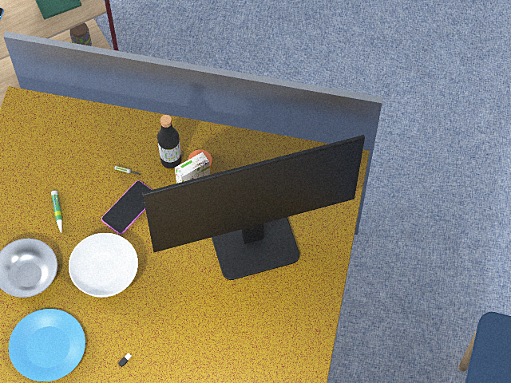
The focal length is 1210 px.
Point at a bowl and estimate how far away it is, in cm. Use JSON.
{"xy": [103, 265], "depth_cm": 331.0}
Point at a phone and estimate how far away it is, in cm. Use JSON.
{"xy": [126, 208], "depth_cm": 338.2}
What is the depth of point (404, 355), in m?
3.99
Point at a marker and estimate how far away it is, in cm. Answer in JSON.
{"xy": [57, 209], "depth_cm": 336.9}
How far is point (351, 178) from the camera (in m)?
3.13
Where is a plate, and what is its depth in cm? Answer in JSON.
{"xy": [46, 345], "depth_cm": 320.7}
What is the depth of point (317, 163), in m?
2.99
